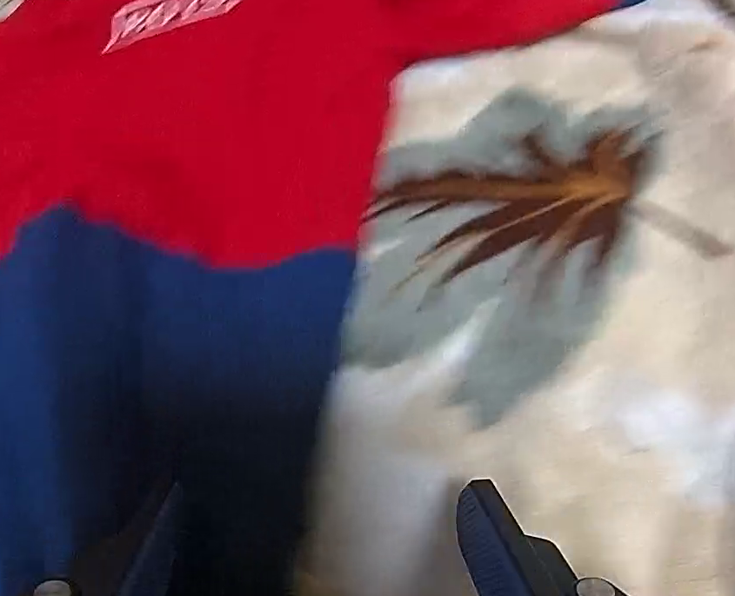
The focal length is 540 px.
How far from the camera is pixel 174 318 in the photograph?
6.02 inches

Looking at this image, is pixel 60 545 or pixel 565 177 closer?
pixel 60 545

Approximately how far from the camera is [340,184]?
0.184 m

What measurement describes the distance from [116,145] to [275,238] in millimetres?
102

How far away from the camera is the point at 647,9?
22.6 centimetres

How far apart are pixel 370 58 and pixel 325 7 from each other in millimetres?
70

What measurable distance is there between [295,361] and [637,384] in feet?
0.310

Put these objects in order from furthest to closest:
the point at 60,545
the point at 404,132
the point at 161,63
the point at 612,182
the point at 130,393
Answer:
the point at 161,63, the point at 404,132, the point at 612,182, the point at 130,393, the point at 60,545

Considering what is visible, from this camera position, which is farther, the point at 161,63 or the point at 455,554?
the point at 161,63

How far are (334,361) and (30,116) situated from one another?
0.765 feet

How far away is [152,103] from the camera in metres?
0.228

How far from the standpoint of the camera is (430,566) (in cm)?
11.7

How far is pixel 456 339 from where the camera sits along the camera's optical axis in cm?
14.7

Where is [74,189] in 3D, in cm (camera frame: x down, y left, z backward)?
(-4.8, 12.0, -19.6)

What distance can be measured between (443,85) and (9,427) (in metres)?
0.212

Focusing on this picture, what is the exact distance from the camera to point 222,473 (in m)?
0.130

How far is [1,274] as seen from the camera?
16.4cm

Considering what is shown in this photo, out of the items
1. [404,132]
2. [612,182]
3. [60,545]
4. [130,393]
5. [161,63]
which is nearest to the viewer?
[60,545]

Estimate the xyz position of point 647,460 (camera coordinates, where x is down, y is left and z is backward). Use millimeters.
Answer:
(40, -73, -120)

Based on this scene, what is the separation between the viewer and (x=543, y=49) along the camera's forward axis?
0.235 metres

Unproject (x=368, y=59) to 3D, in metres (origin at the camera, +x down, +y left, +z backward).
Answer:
(-0.107, -0.002, -0.225)

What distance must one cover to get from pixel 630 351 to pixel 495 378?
0.040 metres

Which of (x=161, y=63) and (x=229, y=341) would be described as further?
(x=161, y=63)
